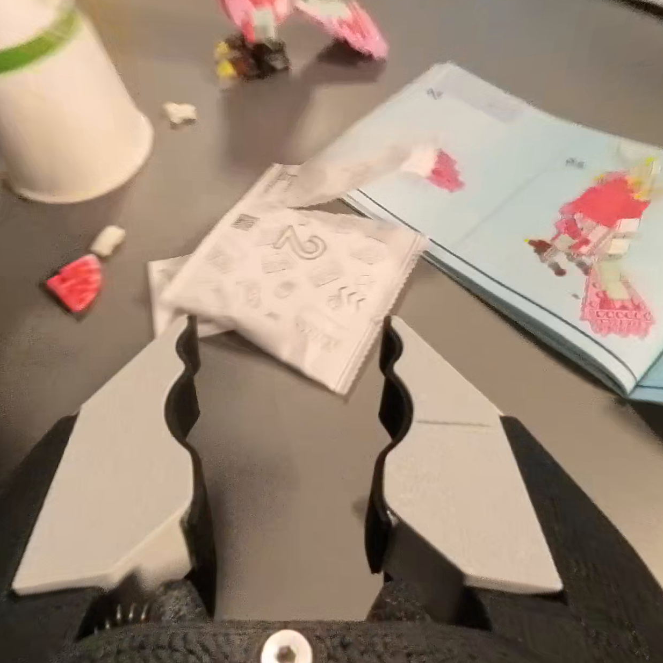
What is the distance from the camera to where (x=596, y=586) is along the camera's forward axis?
0.205 feet

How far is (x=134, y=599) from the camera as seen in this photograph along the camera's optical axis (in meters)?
0.061

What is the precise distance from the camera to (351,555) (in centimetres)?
15.9

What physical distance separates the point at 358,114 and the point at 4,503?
276 millimetres

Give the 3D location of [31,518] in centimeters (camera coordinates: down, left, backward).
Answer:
(3.1, 4.9, -6.4)

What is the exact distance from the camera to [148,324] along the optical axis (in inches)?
8.04

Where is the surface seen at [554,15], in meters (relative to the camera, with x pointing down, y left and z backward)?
(-0.214, -0.148, -0.326)

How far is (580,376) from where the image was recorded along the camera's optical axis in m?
0.197

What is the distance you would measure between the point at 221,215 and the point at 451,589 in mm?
218

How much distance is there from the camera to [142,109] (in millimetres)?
280

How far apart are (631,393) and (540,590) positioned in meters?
0.160

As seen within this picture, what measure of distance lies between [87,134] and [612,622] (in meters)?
0.273

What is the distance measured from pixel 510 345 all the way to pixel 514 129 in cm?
14.2

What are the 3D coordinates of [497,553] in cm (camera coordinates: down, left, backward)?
(3.4, -2.5, -6.6)

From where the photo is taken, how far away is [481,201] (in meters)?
0.241

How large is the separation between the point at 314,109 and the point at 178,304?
161mm

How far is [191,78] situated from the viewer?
296 millimetres

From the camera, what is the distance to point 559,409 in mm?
189
